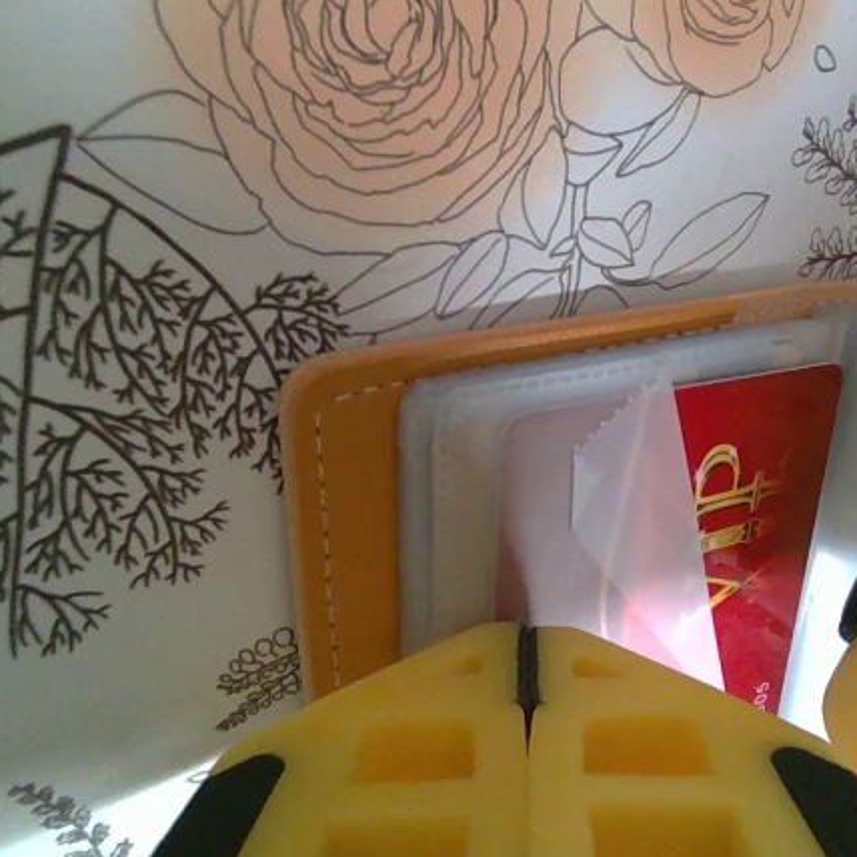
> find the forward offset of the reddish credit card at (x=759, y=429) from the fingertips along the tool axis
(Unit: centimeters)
2.2 centimeters.
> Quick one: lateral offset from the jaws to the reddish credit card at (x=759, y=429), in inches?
Right by 1.2 inches.
